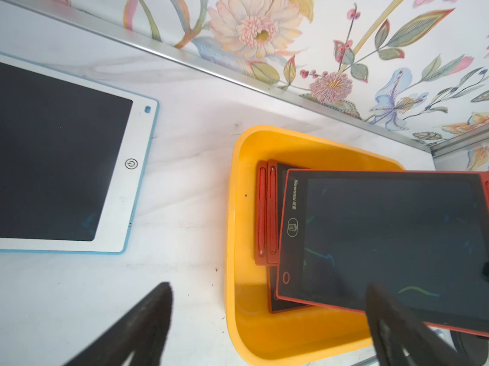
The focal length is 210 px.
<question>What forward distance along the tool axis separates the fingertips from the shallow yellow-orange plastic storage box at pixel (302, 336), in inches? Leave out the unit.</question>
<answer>3</answer>
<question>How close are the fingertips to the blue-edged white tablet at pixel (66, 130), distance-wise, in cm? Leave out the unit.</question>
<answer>28</answer>
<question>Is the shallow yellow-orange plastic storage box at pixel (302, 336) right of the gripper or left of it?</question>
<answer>right</answer>
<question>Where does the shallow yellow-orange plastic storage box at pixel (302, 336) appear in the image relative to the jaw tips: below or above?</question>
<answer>below</answer>
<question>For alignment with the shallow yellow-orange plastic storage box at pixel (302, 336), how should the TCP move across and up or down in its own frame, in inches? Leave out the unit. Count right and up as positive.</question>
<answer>[1, -7]</answer>
